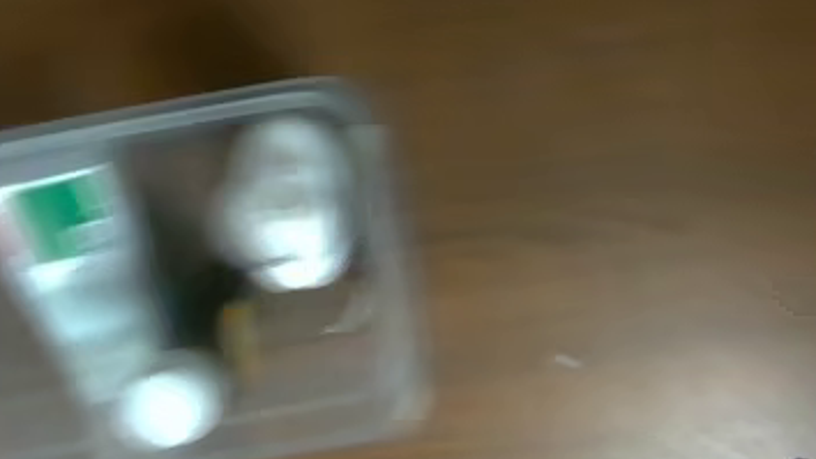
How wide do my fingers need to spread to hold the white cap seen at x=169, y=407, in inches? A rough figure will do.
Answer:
1 inch
